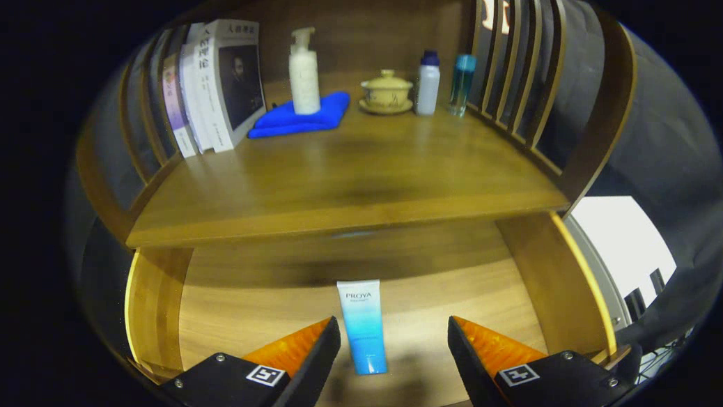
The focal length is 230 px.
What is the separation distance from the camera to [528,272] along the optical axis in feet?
0.700

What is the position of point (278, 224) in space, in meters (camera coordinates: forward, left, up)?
(0.168, 0.064, -0.017)

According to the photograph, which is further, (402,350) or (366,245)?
(366,245)

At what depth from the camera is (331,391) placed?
15.6 centimetres

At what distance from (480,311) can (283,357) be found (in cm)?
21.9

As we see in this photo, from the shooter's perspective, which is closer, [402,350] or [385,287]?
[402,350]

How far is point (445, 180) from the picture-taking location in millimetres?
199

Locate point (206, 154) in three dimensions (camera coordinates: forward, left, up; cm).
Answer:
(28.8, 24.4, 9.4)

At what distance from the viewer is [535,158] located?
0.219 meters

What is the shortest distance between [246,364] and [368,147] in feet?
0.812

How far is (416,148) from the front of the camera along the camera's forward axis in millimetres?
249

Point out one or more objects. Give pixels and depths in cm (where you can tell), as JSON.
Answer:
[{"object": "wooden drawer", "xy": [150, 301]}, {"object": "saucer", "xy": [386, 110], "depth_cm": 31.7}, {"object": "teal bottle", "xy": [462, 83], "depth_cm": 30.6}, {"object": "blue-and-white tube", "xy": [363, 325]}, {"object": "white pump bottle", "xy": [304, 70], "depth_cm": 27.1}, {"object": "folded blue cloth", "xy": [300, 118], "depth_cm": 28.9}]

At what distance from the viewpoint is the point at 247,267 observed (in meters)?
0.273

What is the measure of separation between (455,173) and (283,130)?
0.233 m

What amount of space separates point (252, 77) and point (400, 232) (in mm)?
392

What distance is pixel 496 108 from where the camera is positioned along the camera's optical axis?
28.3cm

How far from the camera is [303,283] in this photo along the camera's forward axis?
25.4 cm

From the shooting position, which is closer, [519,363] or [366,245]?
[519,363]
